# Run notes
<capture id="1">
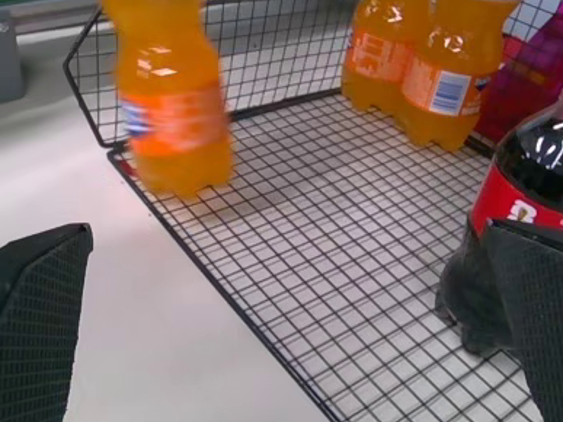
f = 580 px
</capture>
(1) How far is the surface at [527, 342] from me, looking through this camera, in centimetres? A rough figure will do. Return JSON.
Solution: {"value_cm": 9}
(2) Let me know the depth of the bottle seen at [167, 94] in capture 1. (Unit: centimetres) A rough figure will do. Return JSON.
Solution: {"value_cm": 30}
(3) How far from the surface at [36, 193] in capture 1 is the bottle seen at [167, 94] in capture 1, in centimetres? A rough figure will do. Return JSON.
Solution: {"value_cm": 11}
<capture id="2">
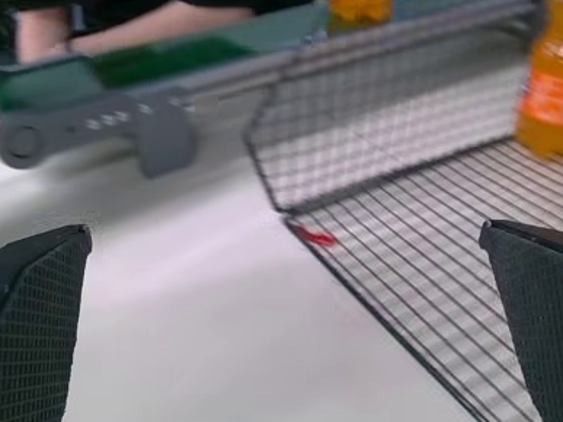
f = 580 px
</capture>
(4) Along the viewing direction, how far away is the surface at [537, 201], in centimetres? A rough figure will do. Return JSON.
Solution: {"value_cm": 40}
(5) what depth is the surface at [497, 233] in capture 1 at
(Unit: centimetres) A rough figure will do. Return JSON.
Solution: {"value_cm": 10}
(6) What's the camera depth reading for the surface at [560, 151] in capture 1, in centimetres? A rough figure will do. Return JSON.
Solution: {"value_cm": 24}
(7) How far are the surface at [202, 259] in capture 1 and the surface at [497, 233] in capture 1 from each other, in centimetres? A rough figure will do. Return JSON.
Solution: {"value_cm": 24}
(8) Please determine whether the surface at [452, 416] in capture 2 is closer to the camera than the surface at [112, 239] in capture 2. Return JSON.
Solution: {"value": true}
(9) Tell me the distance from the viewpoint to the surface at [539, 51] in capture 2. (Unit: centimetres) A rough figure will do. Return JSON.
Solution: {"value_cm": 42}
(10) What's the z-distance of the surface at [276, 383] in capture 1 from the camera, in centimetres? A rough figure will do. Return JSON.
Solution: {"value_cm": 26}
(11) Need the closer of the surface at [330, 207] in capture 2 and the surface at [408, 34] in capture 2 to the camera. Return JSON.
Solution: {"value": "surface at [330, 207] in capture 2"}
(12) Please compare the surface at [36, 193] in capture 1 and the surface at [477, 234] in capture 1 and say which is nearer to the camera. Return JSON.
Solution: {"value": "surface at [477, 234] in capture 1"}
